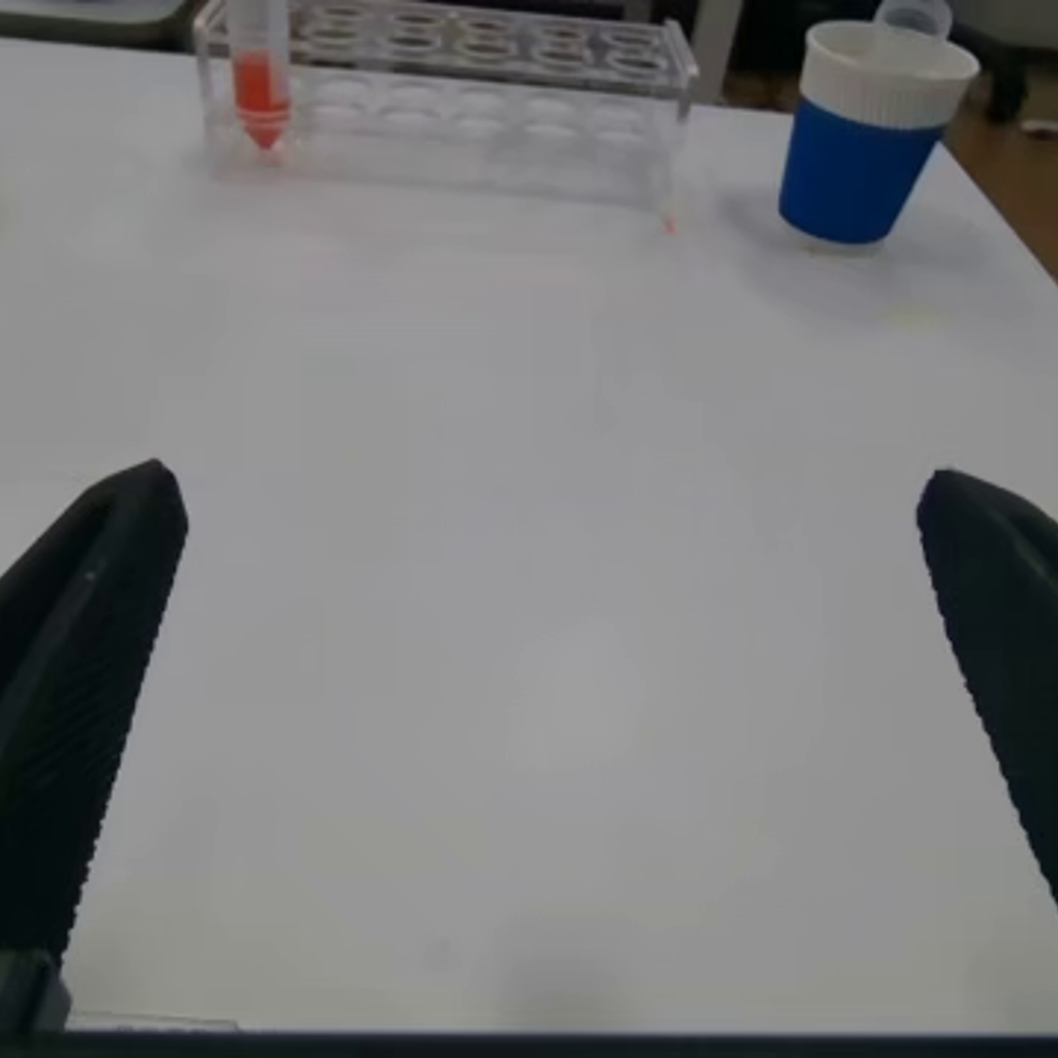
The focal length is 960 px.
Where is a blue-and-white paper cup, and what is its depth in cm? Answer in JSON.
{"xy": [877, 113], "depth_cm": 42.9}
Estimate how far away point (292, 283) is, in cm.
42.8
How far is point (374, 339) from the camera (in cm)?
40.1
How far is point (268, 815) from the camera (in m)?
0.245
